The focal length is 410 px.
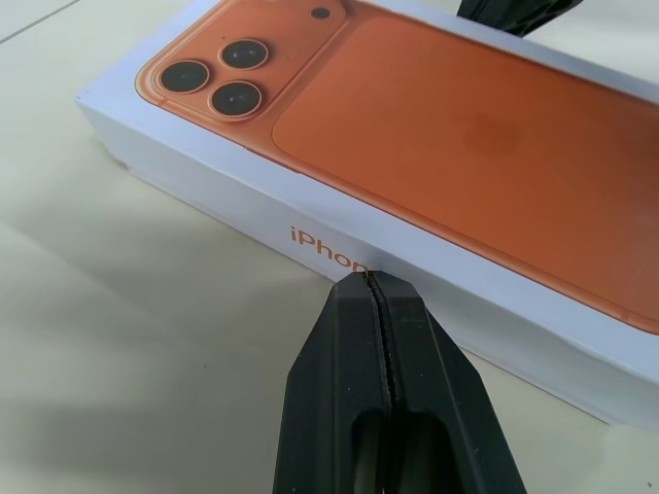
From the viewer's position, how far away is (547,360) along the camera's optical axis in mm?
94

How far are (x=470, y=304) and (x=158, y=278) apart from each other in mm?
93

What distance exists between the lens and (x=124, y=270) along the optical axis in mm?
128

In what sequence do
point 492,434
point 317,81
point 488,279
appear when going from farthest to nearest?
point 317,81
point 488,279
point 492,434

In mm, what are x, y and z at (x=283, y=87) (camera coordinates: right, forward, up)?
(-13, 114, 46)

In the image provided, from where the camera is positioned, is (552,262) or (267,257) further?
(267,257)

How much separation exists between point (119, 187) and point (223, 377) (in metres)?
0.082

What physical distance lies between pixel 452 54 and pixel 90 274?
0.429ft

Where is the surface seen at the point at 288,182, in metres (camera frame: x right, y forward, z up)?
(-0.010, 0.100, 0.016)

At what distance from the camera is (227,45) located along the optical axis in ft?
0.402

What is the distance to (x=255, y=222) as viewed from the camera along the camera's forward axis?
4.64 inches

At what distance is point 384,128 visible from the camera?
0.350 ft

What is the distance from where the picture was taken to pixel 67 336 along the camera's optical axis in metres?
0.116

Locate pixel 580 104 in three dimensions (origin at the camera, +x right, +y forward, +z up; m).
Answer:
(0.070, 0.113, 0.041)

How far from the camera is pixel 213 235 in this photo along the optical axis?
13.7 centimetres

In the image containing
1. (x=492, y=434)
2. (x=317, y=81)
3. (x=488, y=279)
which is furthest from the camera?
(x=317, y=81)

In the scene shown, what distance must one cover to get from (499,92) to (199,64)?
87 mm

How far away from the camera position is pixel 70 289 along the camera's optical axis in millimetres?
124

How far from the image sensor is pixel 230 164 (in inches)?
4.02

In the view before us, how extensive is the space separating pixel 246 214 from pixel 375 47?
0.063 metres

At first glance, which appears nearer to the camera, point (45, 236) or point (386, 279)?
point (386, 279)

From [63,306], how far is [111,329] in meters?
0.018

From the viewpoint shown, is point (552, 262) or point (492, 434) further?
point (552, 262)
